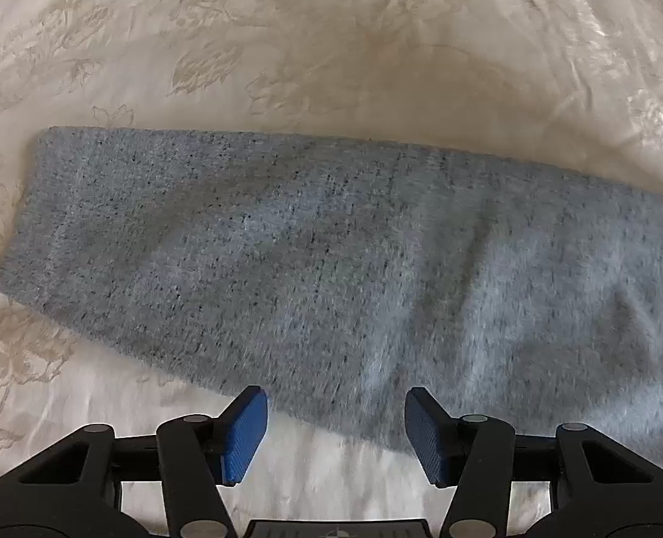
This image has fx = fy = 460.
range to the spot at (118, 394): 9 inches
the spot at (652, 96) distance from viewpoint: 11 inches
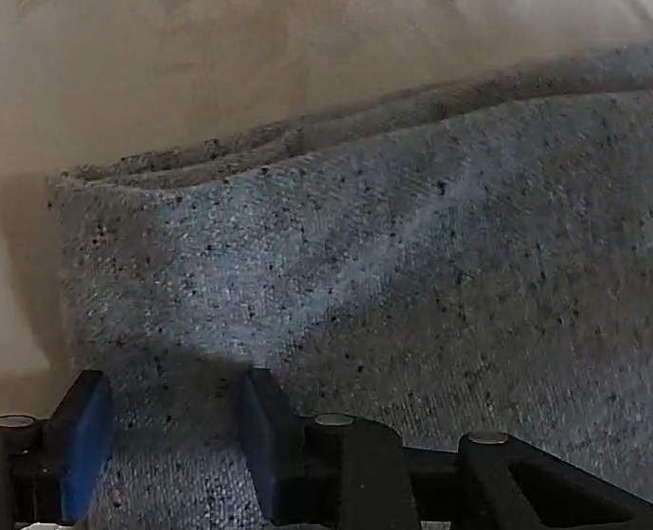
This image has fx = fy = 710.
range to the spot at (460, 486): 4 inches
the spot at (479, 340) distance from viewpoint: 6 inches
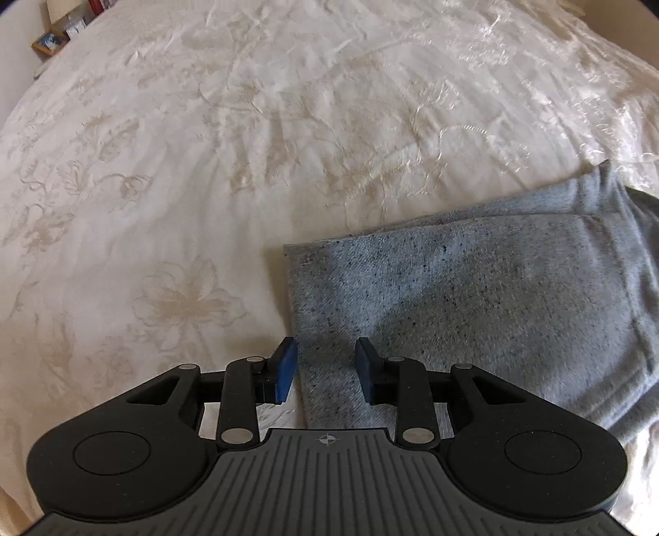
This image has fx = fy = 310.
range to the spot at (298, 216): 8 inches
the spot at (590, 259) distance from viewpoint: 6 inches
